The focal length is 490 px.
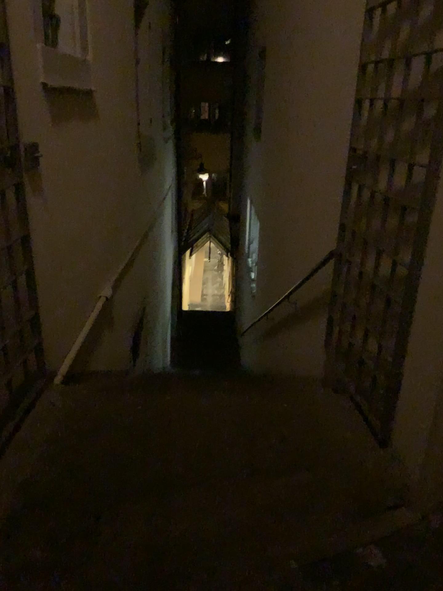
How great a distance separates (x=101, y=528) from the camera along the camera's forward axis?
1646 millimetres

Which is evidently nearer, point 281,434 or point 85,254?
point 281,434

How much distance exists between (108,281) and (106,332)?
421 mm

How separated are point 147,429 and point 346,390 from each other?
107 cm

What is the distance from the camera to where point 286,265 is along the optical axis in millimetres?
4500

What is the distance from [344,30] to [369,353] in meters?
1.98

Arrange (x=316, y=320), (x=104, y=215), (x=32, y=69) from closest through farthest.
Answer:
(x=32, y=69)
(x=104, y=215)
(x=316, y=320)

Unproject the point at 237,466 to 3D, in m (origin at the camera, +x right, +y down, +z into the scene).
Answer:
(0.07, 0.70, 1.94)

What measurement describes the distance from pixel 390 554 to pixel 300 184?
3.21 m

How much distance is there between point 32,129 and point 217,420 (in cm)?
152

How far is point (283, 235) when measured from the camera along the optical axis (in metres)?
4.52

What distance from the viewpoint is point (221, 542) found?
5.28 feet

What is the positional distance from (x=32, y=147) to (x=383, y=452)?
1988 mm

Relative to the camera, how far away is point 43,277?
8.35 feet

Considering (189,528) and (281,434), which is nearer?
(189,528)

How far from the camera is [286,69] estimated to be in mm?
4664

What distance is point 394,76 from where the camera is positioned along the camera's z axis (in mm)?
2094

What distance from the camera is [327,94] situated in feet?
11.8

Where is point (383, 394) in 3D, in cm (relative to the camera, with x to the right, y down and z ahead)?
(74, 48, 223)

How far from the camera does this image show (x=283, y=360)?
173 inches

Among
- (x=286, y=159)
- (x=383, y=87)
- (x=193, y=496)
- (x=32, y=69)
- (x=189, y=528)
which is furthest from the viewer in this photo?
(x=286, y=159)

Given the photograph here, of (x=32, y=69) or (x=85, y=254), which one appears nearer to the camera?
(x=32, y=69)

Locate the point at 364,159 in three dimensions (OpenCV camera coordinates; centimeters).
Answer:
(74, -67, 252)
